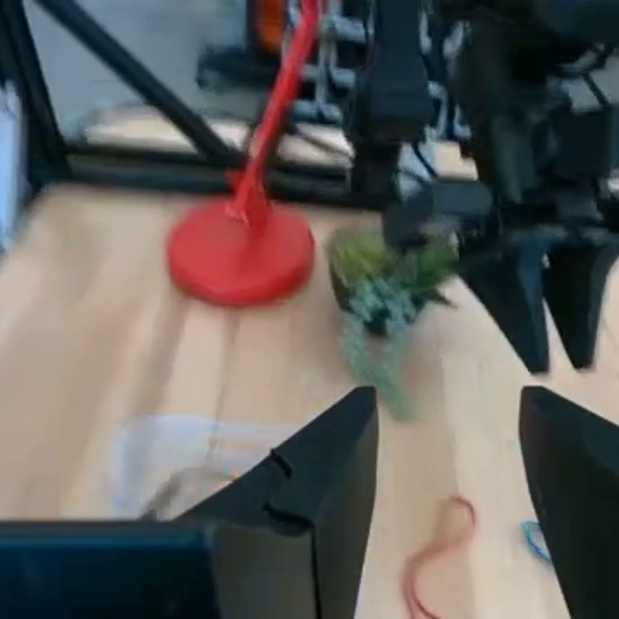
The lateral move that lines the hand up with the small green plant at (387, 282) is 1.5cm to the left.
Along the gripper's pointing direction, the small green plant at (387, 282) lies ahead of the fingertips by 35.5cm.
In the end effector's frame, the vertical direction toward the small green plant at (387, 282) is down.
